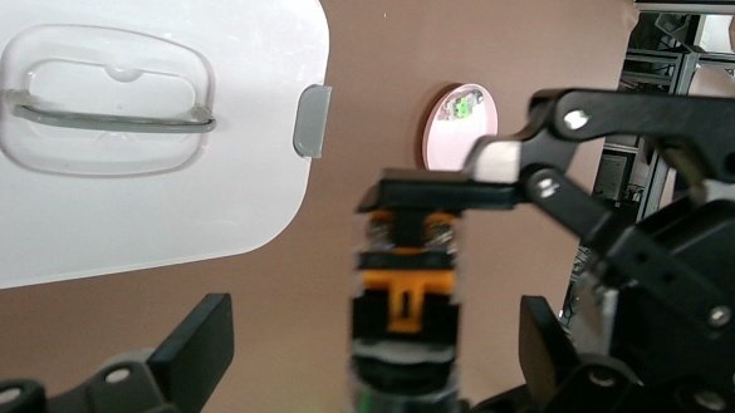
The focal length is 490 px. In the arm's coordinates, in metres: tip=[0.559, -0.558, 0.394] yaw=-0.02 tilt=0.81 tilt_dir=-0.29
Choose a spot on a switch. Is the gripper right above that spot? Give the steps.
Switch: at (402, 314)
Spot straight below the gripper: (375, 322)
Error right in the picture ≈ 0.006 m
Error up in the picture ≈ 0.003 m
Picture right, in the arm's axes = (cos(yaw), sin(yaw)) = (cos(-0.02), sin(-0.02)) = (1.000, -0.020)
Picture up, in the arm's axes = (-sin(yaw), cos(yaw)) = (0.020, 1.000)
Move = error right × picture right + error up × picture up = 0.006 × (1.000, -0.020) + 0.003 × (0.020, 1.000) = (0.006, 0.003) m
New position = tip + move = (0.559, -0.558) + (0.006, 0.003) = (0.565, -0.555) m
Length of the move = √(0.006² + 0.003²) = 0.007 m
Lined up (within 0.02 m)? 0.007 < 0.02, so yes
